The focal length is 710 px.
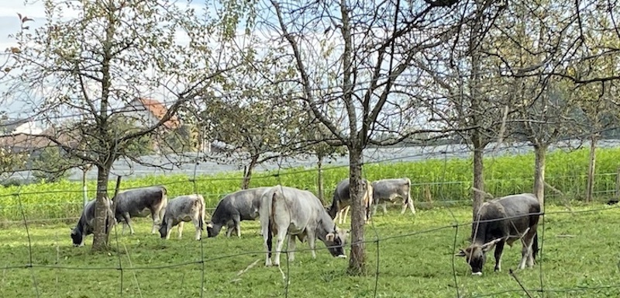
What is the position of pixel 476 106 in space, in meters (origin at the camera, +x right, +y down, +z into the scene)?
(1.96, -0.50, 8.39)

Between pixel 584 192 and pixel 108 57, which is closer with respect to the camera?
pixel 108 57

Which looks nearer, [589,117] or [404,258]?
[404,258]

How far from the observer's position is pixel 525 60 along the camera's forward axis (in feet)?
32.5

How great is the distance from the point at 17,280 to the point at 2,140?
314 centimetres

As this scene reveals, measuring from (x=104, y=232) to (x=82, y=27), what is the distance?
385 centimetres

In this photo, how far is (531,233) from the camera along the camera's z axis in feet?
31.4

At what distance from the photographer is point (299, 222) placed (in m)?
11.7

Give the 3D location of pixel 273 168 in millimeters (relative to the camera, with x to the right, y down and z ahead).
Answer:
(-991, 532, 19172)

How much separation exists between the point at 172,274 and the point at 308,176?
14.3m

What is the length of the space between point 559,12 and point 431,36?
251 cm

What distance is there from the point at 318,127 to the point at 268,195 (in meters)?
1.56

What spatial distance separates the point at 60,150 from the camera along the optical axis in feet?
43.8

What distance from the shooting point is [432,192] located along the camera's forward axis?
23.5 metres

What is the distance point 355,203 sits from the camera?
351 inches

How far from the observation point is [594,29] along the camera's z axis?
6.36m

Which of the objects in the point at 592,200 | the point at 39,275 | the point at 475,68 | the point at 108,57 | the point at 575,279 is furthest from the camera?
the point at 592,200

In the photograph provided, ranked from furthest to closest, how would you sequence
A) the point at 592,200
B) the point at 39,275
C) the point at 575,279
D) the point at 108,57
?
1. the point at 592,200
2. the point at 108,57
3. the point at 39,275
4. the point at 575,279

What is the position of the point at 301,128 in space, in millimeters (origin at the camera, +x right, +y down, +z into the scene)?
(-118, -272, 9445)

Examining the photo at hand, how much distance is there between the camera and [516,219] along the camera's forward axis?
9.31 metres

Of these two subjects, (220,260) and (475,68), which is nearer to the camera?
(475,68)

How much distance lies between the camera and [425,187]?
883 inches

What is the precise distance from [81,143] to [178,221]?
15.5ft
